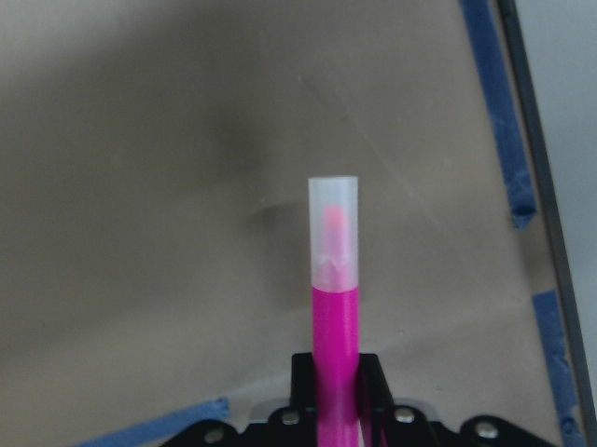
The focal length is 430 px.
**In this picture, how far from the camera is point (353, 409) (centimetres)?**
Its depth is about 11.7 cm.

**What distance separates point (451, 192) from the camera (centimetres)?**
16.3 cm or so.

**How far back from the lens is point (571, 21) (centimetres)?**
It's roughly 14.3 cm from the lens.

